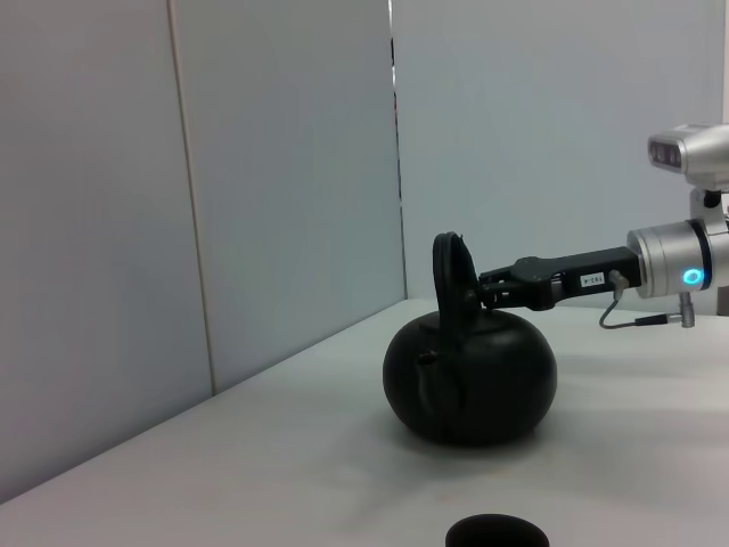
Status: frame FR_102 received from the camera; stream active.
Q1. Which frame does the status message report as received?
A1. Frame FR_102

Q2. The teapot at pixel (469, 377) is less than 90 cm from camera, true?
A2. Yes

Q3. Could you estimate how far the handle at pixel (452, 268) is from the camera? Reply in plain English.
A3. From the viewpoint of this photo, the handle at pixel (452, 268) is 51.1 cm away.

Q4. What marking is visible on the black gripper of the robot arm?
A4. There is a small white label bearing dark characters on the gripper.

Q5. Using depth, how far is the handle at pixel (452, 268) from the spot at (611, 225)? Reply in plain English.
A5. A straight line from the handle at pixel (452, 268) to the spot at (611, 225) would be 42.1 cm long.

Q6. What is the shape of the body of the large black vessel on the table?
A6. The body of the vessel is rounded and somewhat squat, like a flattened sphere.

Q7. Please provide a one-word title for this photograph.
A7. Robotics

